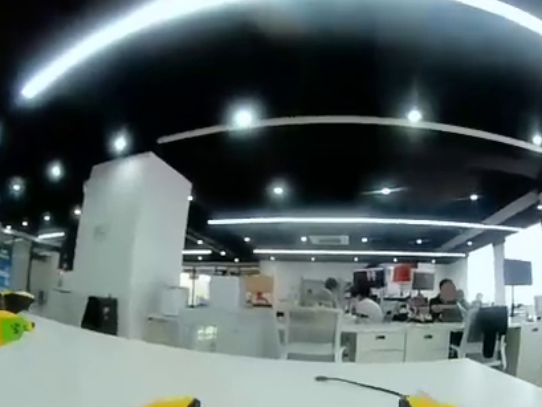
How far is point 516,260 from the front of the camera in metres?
2.559

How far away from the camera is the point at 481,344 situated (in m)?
1.532

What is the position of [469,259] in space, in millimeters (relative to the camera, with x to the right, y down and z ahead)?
(4190, 974, 4800)

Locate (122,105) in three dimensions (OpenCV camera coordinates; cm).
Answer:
(-169.7, -121.4, 280.1)

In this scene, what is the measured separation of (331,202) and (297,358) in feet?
11.199

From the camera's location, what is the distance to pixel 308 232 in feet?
16.589

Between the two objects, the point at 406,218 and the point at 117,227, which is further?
the point at 406,218

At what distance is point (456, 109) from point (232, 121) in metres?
2.437

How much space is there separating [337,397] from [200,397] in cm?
28.5

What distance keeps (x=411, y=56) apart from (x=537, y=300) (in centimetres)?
291.5

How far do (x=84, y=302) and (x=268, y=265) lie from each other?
4.399 meters

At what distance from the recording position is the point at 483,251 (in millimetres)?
4681

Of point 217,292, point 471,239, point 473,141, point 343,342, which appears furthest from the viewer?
point 471,239

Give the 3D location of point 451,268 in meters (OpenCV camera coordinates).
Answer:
(3.778, 1.203, 4.926)

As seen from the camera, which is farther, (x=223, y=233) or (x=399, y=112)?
(x=223, y=233)

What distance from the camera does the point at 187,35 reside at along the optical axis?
200.1 cm

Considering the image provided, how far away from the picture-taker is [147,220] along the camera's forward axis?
2.887 m

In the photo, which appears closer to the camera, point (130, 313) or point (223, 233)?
point (130, 313)

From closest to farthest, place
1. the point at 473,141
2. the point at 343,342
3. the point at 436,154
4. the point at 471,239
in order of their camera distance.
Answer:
1. the point at 343,342
2. the point at 473,141
3. the point at 436,154
4. the point at 471,239

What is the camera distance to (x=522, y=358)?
1.446 m

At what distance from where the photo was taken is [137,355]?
2.415 ft

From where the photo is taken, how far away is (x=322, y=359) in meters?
1.891

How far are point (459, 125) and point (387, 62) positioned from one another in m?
1.183
